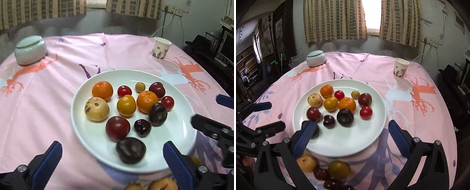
Query: Would the surface at x=176, y=56 be more than 50in from the camera in this shot?
Result: no
Query: I'd like to know the distance between the paper cup seen at x=161, y=48 and the white plate seen at x=180, y=119. Answer in inches. No need to be exact.
Result: about 12in
Query: I'd like the distance from the camera to the surface at x=143, y=39. Answer in inches. No need to be exact.
Result: about 25in
Query: Which of these is closer to the viewer: the pale lidded jar seen at x=30, y=49 or the paper cup seen at x=161, y=48?
Result: the pale lidded jar
